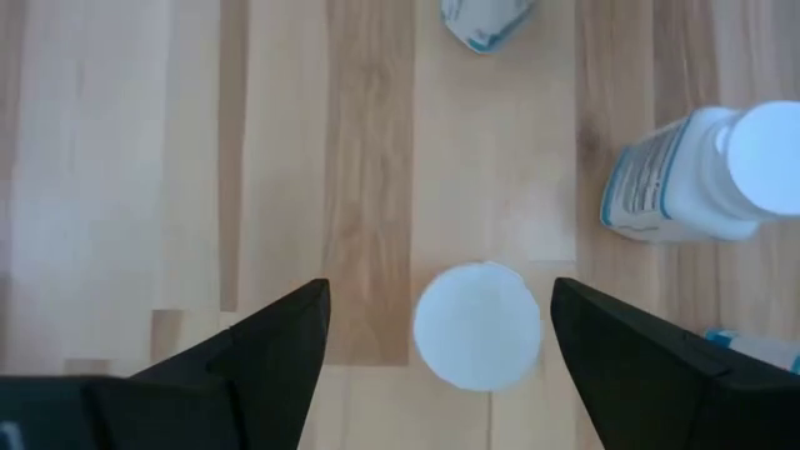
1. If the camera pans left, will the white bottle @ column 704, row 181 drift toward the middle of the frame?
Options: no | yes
no
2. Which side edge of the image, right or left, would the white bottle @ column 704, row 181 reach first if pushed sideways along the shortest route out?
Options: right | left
right
